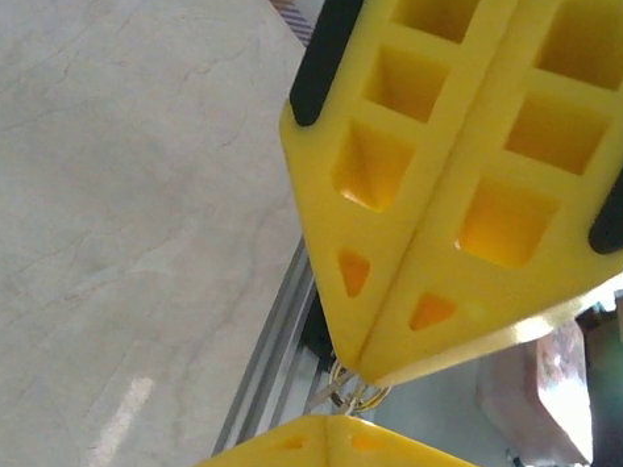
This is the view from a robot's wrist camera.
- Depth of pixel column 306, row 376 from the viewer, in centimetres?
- 46.4 cm
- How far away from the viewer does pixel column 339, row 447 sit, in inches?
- 3.0 in
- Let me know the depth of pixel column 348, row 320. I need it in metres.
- 0.071 m
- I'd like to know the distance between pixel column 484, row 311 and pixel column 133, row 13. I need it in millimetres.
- 467 mm
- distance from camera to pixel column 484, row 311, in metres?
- 0.064 m
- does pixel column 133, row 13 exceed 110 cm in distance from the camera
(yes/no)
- no
